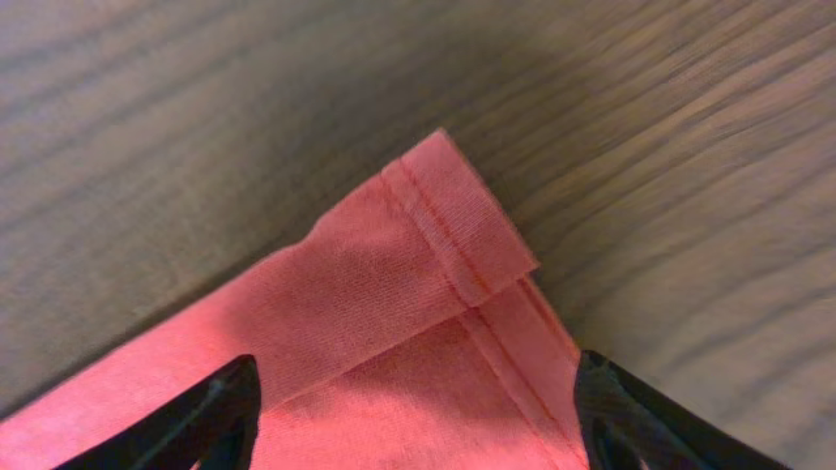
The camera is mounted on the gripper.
With respect to the gripper tips, the lateral displacement of the cloth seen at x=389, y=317 is 6 mm left.
In the gripper frame, the vertical correction needed to align with the cloth is 4 mm up.
